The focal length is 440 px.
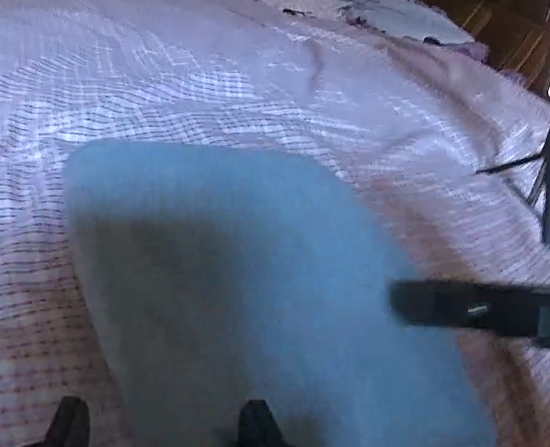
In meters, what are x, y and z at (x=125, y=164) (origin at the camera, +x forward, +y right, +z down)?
(0.190, -0.066, -0.028)

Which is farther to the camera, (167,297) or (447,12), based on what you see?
(447,12)

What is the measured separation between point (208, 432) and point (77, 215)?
0.328 feet

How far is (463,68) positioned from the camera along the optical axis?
90.1cm

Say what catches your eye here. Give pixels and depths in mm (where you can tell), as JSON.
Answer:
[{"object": "small tripod", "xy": [547, 167]}, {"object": "light blue folded pants", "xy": [270, 302], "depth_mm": 164}]

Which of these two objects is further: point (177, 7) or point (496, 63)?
point (496, 63)

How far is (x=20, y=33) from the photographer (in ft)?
1.46

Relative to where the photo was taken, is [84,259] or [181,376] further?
[84,259]

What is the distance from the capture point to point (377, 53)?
2.959 feet

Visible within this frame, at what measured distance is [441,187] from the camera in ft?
1.39

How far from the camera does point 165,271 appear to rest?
0.517ft

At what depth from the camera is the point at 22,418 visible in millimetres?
122

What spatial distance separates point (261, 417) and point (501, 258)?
324mm

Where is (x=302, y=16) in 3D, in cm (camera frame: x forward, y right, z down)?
(107.7, 10.3, -54.8)

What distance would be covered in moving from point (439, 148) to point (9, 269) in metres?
0.50

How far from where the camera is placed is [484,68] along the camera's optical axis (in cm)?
88.5

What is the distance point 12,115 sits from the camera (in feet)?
0.93

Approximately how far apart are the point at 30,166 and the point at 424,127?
1.621ft
